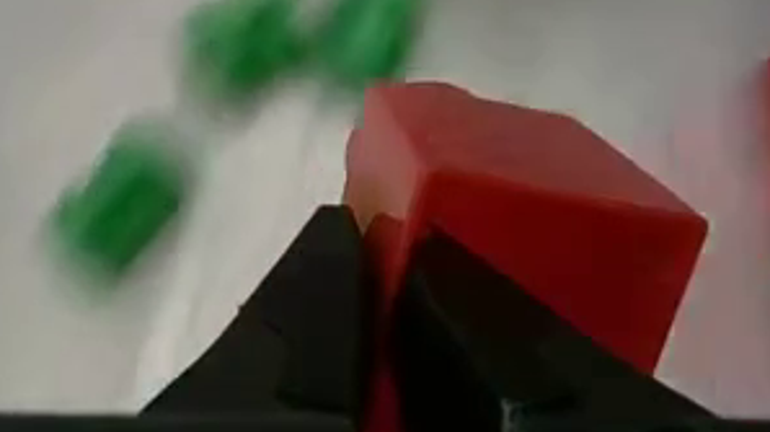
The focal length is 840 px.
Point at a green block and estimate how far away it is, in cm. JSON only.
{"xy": [114, 213], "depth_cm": 34.6}
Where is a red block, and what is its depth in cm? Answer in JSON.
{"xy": [590, 267], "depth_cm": 9.5}
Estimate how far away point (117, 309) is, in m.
0.357
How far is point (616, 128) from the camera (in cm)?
37.1
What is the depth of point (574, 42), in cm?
39.6
